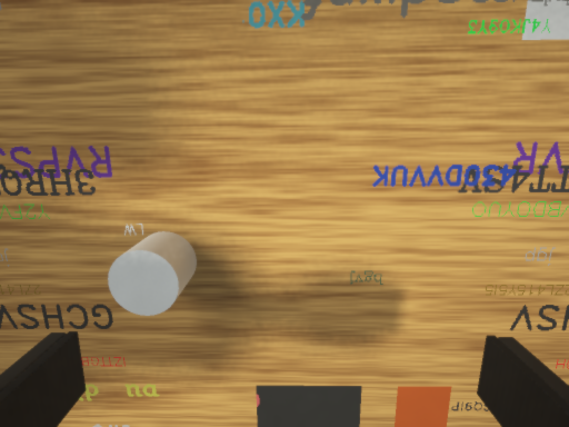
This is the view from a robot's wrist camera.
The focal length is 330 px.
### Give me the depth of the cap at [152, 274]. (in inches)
3.5

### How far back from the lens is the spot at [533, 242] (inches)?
4.0

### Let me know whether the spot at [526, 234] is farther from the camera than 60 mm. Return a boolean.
True

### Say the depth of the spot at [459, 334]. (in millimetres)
111

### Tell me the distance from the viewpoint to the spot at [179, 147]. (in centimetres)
9.8

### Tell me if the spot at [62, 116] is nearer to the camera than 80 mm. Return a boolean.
False

